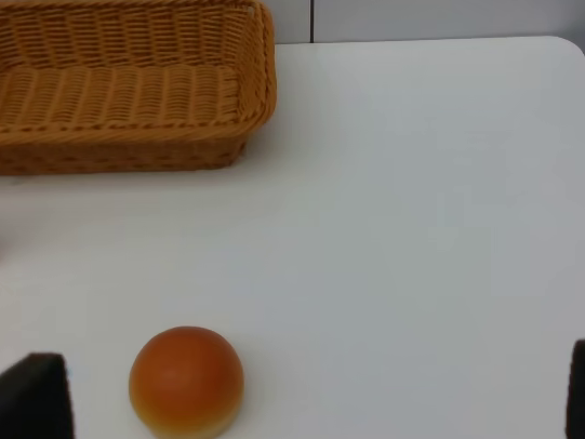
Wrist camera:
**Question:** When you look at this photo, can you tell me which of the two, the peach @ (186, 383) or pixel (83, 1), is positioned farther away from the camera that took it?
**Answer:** pixel (83, 1)

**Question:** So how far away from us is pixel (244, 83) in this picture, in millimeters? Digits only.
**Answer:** 591

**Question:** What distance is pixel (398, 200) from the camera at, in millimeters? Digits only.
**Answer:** 518

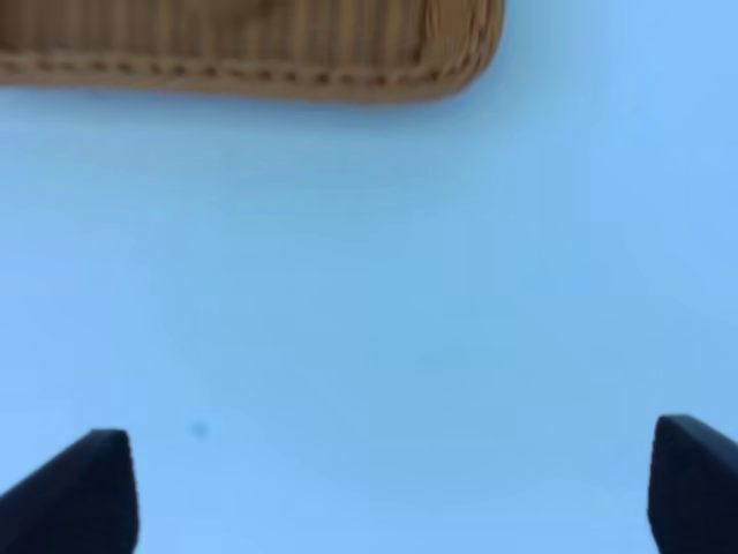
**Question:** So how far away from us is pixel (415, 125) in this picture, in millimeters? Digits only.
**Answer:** 393

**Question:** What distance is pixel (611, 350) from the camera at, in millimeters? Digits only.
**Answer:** 365

